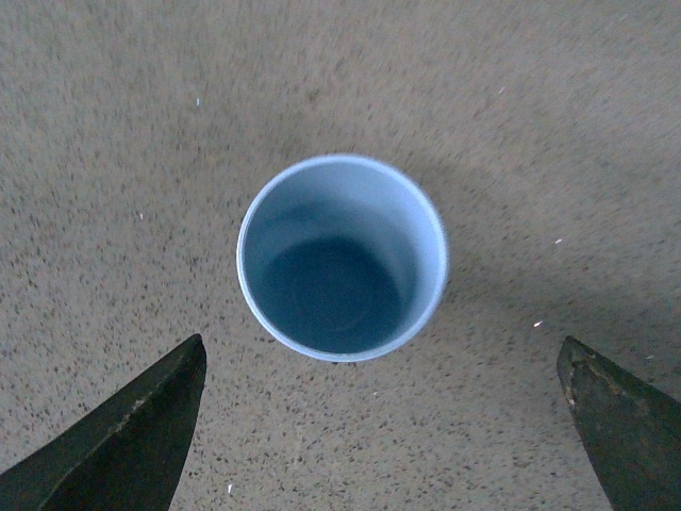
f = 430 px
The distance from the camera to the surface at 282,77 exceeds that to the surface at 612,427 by twenty-two centimetres.
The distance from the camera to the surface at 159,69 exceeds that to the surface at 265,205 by thirteen centimetres.
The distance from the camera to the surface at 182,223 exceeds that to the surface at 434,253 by ten centimetres.
